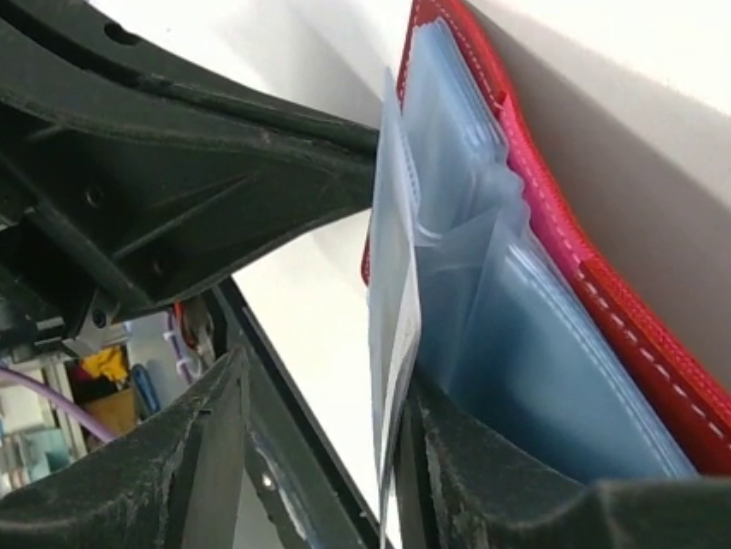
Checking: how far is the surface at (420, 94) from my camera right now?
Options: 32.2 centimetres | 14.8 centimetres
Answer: 14.8 centimetres
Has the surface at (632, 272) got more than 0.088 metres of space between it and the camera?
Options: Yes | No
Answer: Yes
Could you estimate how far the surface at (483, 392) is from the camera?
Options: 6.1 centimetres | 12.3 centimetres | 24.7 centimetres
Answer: 12.3 centimetres
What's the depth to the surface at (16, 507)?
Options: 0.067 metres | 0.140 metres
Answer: 0.067 metres
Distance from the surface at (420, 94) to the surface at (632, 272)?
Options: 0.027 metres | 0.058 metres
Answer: 0.058 metres
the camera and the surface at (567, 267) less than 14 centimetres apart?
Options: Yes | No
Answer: Yes
